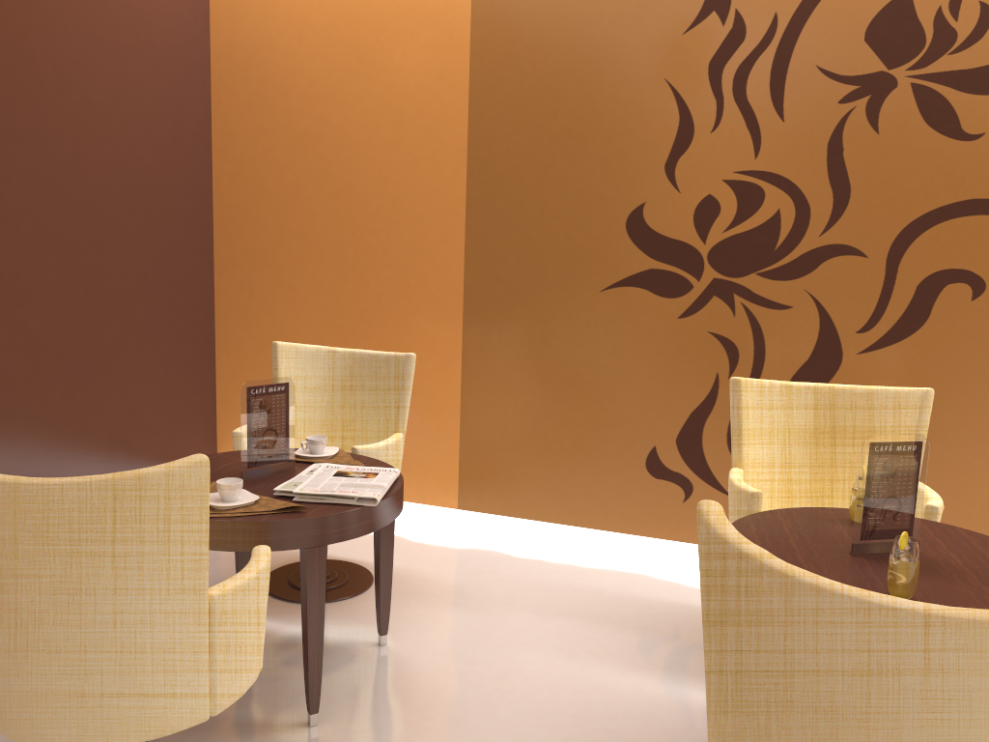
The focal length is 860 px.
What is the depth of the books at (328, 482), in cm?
281.6
